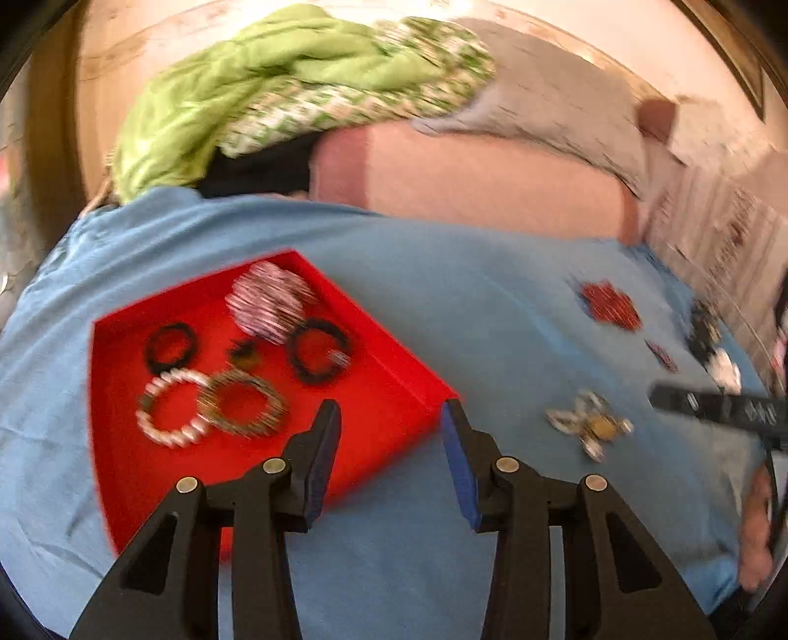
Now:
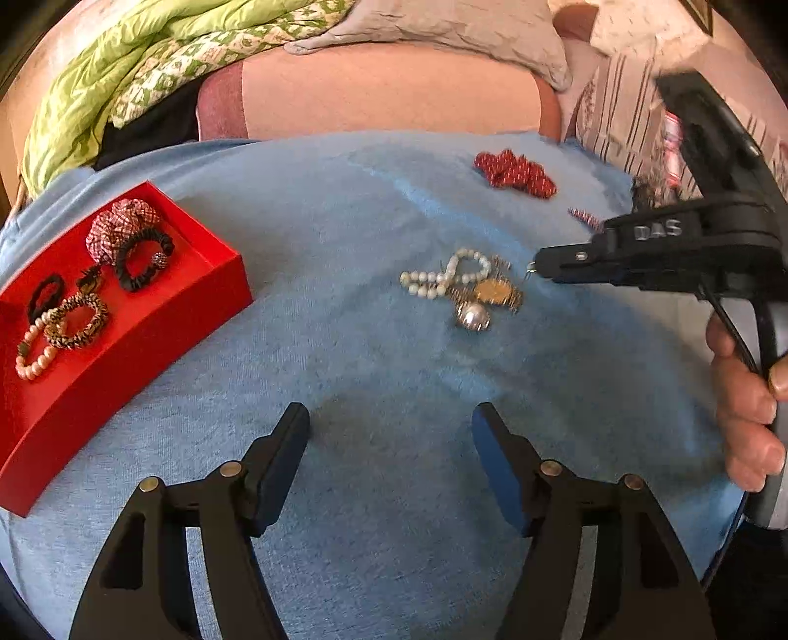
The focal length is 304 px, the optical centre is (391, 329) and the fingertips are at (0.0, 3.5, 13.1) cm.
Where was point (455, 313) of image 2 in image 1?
[582, 446]
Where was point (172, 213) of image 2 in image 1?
[335, 300]
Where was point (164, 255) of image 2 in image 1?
[347, 357]
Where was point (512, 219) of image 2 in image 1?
[612, 356]
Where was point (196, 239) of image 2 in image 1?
[375, 343]
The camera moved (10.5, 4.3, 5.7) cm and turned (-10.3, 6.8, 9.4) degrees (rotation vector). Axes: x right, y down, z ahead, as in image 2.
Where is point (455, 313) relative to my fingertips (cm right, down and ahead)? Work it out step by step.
Same point in image 1: (582, 446)
Lens distortion: too large to triangulate
Depth ≈ 17.3 cm
Right of the camera = (x - centre x) × depth / focal length = (455 - 391) × 17.3 / 304 = 3.6 cm
Down from the camera = (y - centre y) × depth / focal length = (313 - 329) × 17.3 / 304 = -0.9 cm
From the fingertips = (right, down, depth) - fingertips = (3.6, -0.9, 17.3) - (0.0, 3.5, 13.1) = (3.6, -4.4, 4.2) cm
Would closing now pinch that exact spot? no
